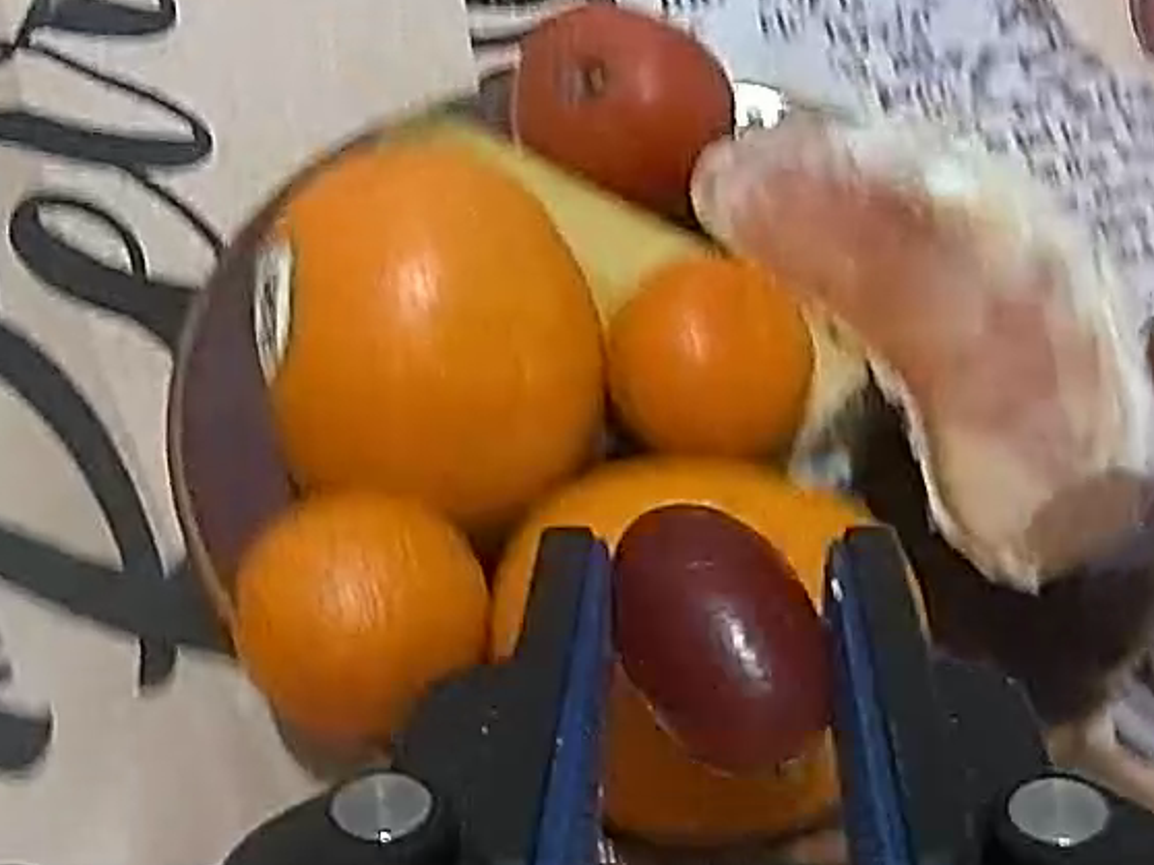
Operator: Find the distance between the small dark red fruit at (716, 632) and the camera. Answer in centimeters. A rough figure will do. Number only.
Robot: 12
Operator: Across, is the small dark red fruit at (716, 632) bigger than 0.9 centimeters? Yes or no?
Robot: Yes.
